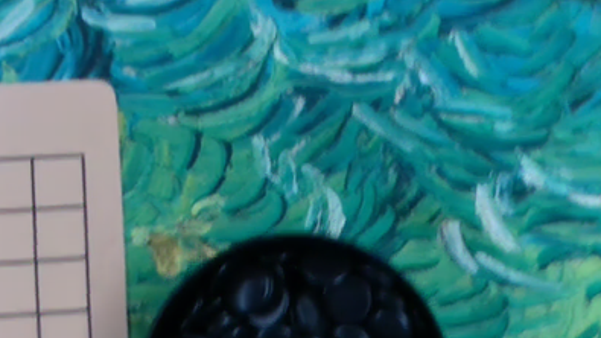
The photo places pixel column 61, row 290 at a depth of 323 mm.
The photo places pixel column 515, row 67 at a depth of 339 mm.
The photo places pixel column 175, row 0 at a depth of 340 mm.
The photo places pixel column 127, row 242 at a depth of 326 mm.
